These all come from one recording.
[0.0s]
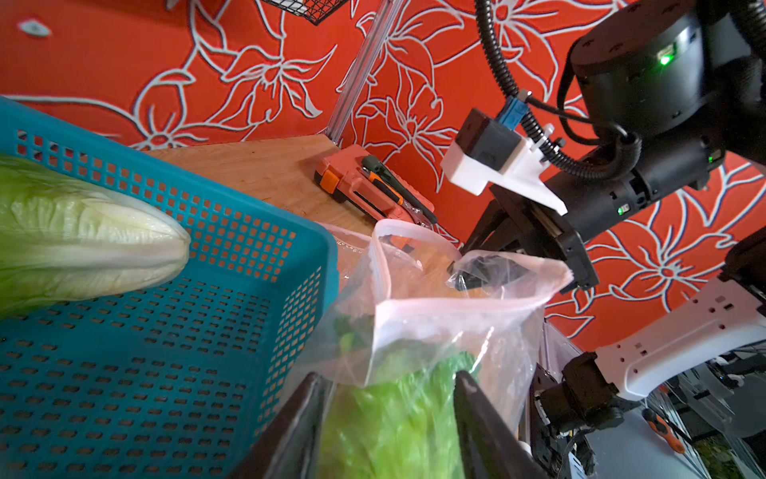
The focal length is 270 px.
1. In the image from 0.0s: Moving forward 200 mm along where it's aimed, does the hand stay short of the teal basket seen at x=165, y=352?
no
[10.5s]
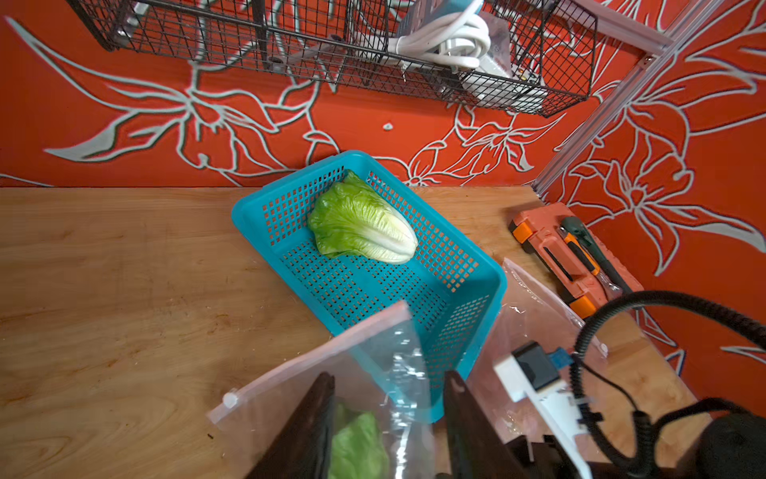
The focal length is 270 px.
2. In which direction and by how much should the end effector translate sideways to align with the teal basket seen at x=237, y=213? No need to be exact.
191 mm left
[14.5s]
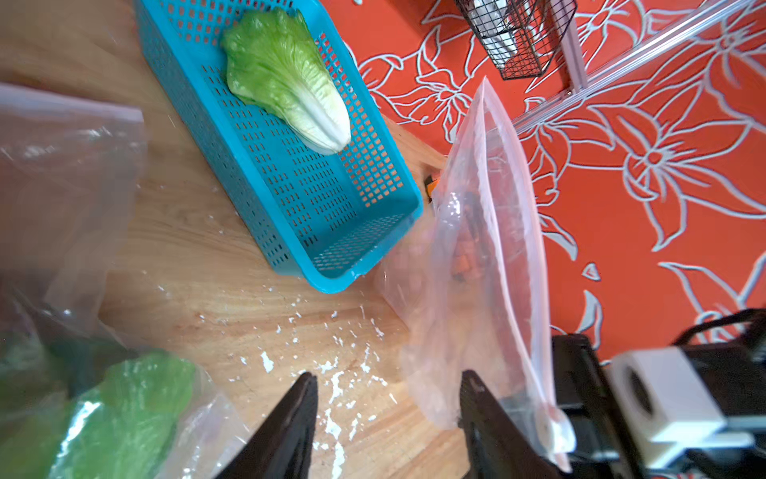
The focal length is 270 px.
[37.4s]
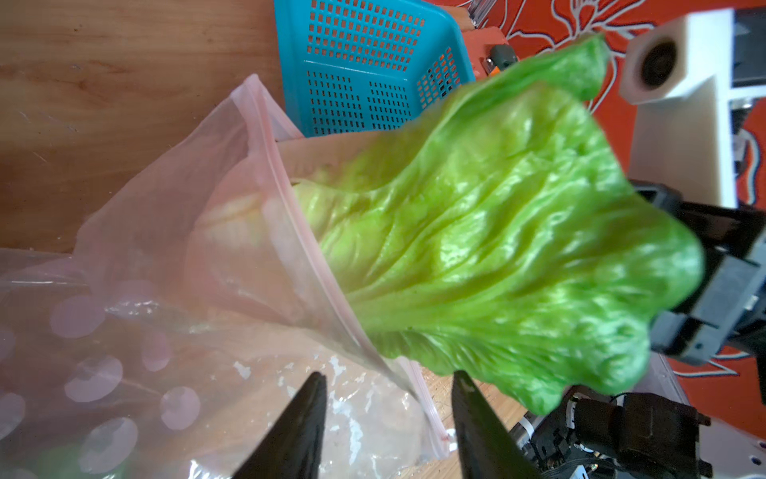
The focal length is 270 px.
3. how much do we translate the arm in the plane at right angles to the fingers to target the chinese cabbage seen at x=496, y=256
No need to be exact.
34 mm right; 44 mm up
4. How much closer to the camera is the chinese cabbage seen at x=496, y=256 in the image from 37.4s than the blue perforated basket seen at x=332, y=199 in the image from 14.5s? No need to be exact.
347 mm
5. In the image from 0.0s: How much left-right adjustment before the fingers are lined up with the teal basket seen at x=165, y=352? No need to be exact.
213 mm left
